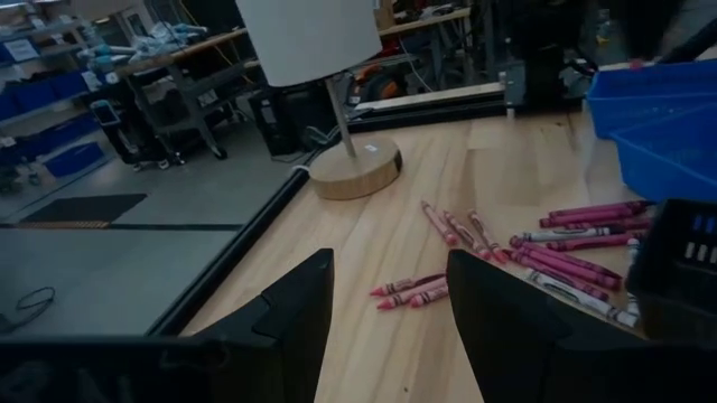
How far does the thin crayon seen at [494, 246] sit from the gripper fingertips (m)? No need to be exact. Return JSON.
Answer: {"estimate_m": 0.27}
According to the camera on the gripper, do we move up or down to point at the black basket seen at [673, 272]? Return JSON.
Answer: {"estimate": "down"}
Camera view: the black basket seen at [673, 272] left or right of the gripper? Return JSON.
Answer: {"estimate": "right"}
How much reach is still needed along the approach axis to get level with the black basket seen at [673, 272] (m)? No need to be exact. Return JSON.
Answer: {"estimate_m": 0.15}
